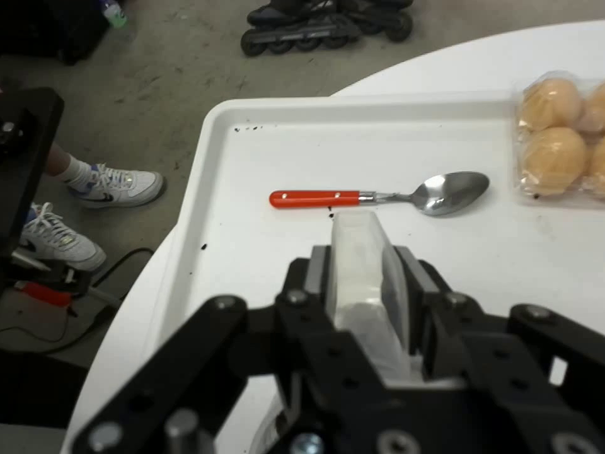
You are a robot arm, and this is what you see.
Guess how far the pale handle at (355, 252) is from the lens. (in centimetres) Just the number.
16.6

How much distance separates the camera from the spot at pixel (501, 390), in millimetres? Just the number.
93

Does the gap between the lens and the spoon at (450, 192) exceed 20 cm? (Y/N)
Y

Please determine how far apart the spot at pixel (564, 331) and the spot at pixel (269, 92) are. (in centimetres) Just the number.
149.8

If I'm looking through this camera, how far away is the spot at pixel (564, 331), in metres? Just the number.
0.122

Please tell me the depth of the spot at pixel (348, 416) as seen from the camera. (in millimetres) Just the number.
80

